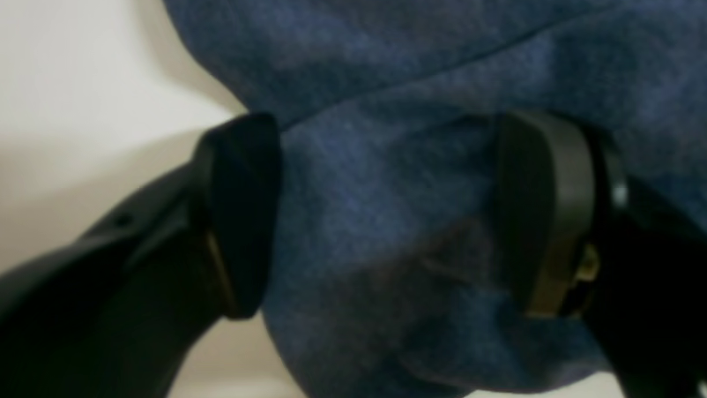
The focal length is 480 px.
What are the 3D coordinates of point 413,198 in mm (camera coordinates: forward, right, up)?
(129, 17, 0)

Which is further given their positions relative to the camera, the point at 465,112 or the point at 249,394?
the point at 249,394

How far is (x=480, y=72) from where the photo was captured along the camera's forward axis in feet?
0.384

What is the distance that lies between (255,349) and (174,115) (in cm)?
8.9

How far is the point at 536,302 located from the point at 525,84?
0.056 metres

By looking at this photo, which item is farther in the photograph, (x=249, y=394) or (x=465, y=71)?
(x=249, y=394)

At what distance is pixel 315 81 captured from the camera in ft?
0.443

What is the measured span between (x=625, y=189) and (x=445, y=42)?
65 mm

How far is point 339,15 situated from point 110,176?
4.28 inches

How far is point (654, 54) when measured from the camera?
99mm

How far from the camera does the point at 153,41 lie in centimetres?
15.6

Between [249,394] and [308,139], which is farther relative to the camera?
[249,394]

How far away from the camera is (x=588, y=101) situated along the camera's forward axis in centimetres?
11.0

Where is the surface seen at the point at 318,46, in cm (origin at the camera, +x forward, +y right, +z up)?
(13.1, -0.9, 4.2)

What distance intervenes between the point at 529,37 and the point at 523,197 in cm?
4.7

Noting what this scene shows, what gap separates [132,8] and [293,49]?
0.195 feet

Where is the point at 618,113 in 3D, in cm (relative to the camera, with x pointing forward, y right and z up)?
(10.6, 6.2, 2.0)

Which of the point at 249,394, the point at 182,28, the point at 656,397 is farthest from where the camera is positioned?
the point at 249,394

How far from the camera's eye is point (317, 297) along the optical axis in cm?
14.9

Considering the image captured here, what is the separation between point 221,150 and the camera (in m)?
0.094

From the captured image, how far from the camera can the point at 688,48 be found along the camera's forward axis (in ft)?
0.320

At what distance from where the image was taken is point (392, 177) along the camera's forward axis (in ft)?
0.427

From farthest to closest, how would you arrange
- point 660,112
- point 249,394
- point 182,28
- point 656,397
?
point 249,394 → point 182,28 → point 660,112 → point 656,397
